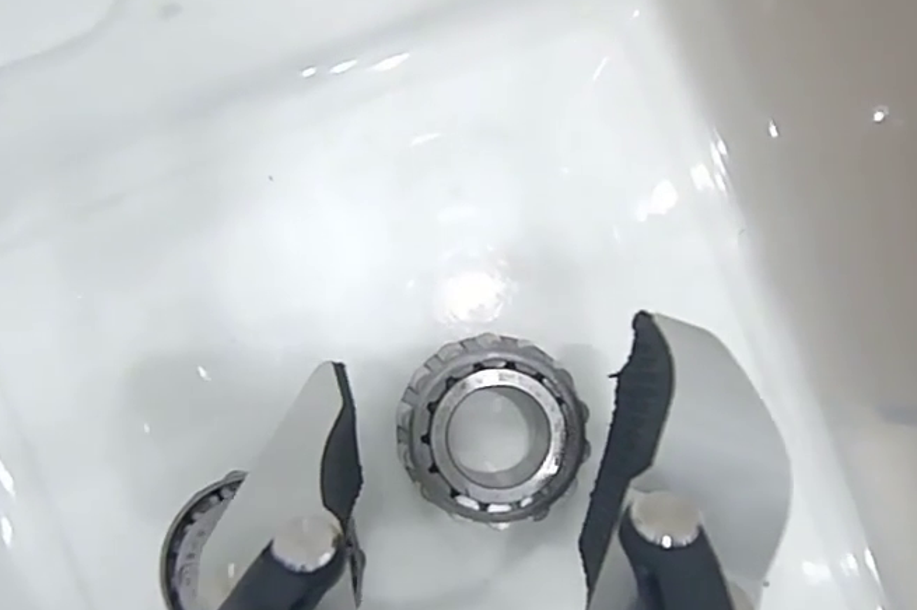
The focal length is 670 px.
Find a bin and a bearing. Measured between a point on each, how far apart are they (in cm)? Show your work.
Bin: at (844, 80), depth ≈ 10.4 cm
Bearing: at (493, 447), depth ≈ 13.5 cm
Difference across the image ≈ 8.3 cm
Depth difference = 13.5 - 10.4 = 3.1 cm
Straight-line distance = √(difference across the image² + depth difference²) = √(8.3² + 3.1²) = 8.9 cm
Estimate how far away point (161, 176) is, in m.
0.137
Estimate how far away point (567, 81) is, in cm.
13.9
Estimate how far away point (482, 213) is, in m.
0.140
